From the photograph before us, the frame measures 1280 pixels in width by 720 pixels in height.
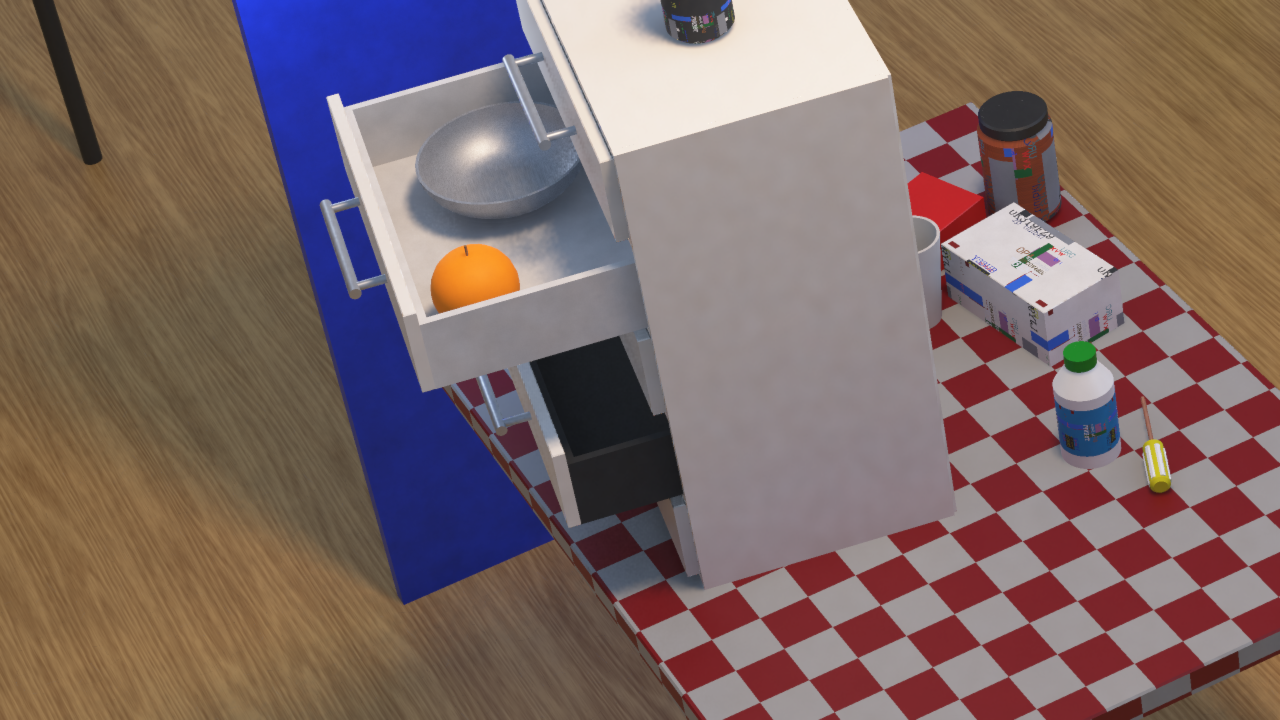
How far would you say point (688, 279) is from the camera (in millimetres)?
3213

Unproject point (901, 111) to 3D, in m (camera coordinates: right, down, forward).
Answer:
(0.355, -0.337, 5.070)

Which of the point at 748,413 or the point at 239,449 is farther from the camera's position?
the point at 239,449

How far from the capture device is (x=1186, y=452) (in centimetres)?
345.8

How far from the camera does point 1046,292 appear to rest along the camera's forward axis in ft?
11.713

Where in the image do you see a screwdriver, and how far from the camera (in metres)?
[1155,459], 3.428 metres

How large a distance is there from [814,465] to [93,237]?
2.025 meters

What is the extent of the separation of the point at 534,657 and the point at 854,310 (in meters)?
1.170

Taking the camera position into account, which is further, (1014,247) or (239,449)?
(239,449)

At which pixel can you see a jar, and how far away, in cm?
(1018,154), 370.2 cm

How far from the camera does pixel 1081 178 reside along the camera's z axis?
4883mm

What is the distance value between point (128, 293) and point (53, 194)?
29.3cm

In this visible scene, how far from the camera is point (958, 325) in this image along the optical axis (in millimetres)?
3662

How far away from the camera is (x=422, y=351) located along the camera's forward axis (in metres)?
3.202

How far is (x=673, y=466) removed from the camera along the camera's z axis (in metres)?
3.347

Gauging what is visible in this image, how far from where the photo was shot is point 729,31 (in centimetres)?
323.9

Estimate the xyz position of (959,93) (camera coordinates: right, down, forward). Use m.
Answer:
(0.434, -0.362, 5.080)

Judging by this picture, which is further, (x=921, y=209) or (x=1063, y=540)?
(x=921, y=209)

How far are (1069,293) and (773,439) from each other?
0.391 m
